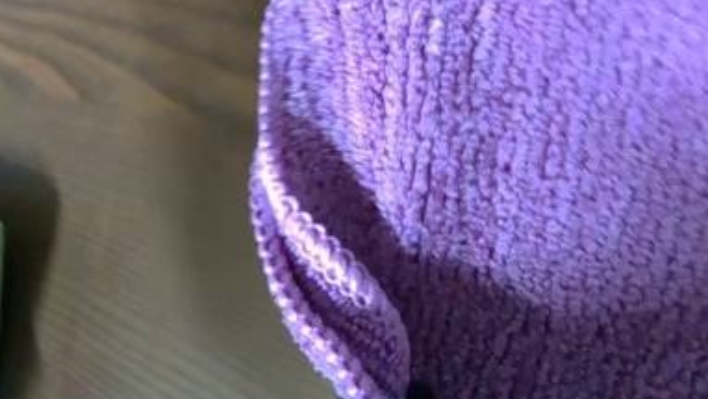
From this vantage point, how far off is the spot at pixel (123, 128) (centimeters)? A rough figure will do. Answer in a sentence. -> The range from the camera to the spot at pixel (123, 128) is 23 centimeters.
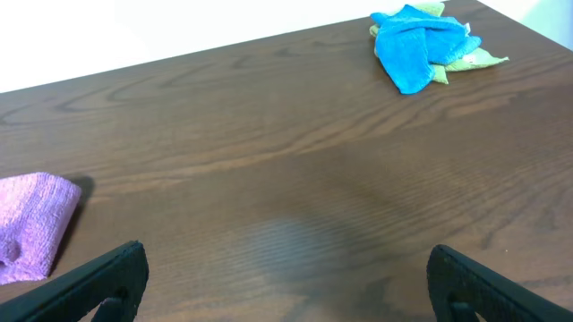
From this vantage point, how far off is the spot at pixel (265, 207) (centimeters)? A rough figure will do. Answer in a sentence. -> The range from the camera to the spot at pixel (265, 207) is 34 centimeters.
